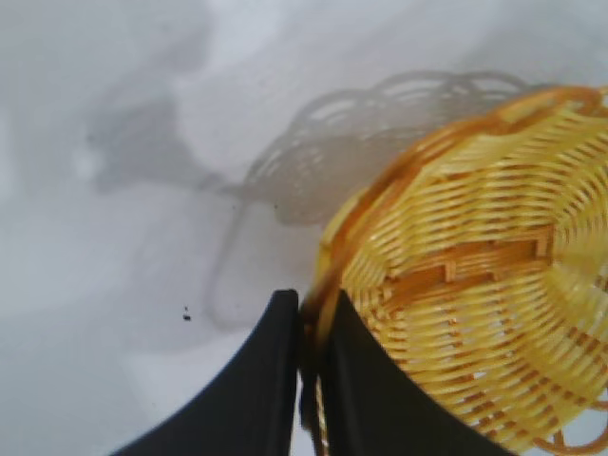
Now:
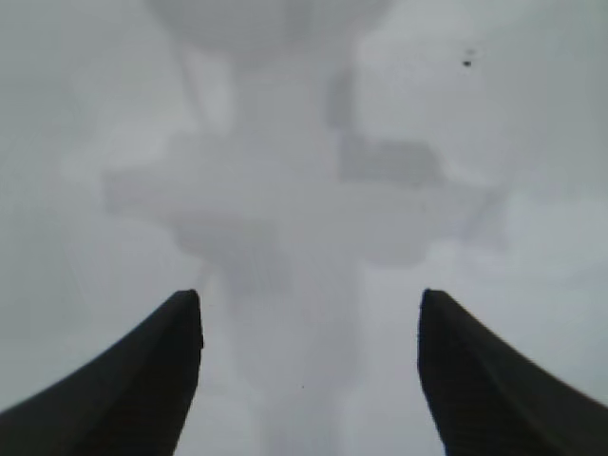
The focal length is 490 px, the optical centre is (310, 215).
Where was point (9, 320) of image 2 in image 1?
out of view
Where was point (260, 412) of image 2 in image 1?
out of view
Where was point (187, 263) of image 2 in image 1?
out of view
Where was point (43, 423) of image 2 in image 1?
on the gripper
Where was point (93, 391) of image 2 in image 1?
on the gripper
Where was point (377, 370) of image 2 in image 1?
out of view
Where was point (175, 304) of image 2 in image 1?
on the gripper
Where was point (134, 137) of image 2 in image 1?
out of view
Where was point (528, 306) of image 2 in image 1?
out of view
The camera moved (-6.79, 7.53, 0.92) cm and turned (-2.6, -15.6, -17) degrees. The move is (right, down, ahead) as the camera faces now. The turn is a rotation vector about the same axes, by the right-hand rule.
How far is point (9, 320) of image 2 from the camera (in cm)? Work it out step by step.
Same point in image 1: out of view, so can't triangulate
Estimated depth ~ 23.8 cm
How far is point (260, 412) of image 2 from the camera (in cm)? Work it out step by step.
Same point in image 1: out of view, so can't triangulate
Estimated depth ~ 24.6 cm
